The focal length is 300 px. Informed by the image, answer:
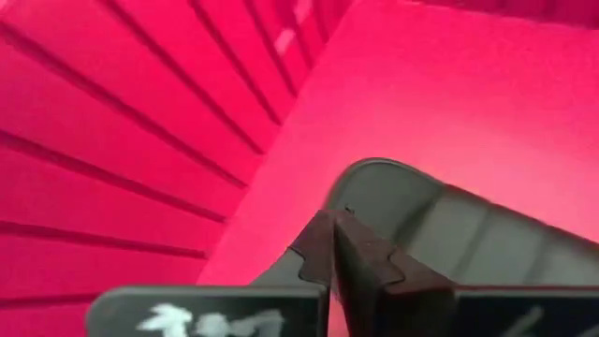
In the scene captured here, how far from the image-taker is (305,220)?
24.2 cm

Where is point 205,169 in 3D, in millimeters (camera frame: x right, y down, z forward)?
(-64, 0, 204)

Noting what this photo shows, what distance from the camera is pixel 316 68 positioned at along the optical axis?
0.29m

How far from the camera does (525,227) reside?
0.504 feet

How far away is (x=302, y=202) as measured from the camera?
0.812 ft

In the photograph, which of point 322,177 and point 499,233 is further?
point 322,177

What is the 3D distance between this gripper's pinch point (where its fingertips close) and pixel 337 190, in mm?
132

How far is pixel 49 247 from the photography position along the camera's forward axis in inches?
5.20

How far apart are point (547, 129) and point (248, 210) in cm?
23.6

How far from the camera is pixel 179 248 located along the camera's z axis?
21.1cm

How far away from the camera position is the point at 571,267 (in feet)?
0.46

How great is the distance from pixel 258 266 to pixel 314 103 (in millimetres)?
149

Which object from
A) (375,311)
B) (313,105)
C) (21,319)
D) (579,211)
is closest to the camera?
(375,311)

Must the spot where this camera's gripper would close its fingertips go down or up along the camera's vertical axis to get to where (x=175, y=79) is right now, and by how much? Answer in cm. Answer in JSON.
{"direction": "up", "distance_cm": 6.7}

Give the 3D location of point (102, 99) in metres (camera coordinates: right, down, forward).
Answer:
(-0.086, -0.031, 0.131)

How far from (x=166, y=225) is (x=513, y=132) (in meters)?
0.26

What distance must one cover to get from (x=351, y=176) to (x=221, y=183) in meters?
0.10

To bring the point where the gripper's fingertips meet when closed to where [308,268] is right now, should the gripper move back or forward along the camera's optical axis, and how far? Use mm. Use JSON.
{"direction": "back", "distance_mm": 46}

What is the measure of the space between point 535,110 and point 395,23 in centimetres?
14.0

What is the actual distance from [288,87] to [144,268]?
175 mm

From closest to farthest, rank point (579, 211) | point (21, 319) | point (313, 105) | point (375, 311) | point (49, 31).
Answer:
point (375, 311) → point (49, 31) → point (21, 319) → point (579, 211) → point (313, 105)

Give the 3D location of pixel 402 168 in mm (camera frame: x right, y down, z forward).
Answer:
(78, -2, 231)

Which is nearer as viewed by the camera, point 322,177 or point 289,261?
point 289,261

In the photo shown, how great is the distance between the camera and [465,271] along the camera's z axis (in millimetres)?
151

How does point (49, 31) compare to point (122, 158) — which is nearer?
point (49, 31)

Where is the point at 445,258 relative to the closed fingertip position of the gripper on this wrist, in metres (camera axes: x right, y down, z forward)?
(0.065, 0.028, 0.049)

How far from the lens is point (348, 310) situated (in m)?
0.08
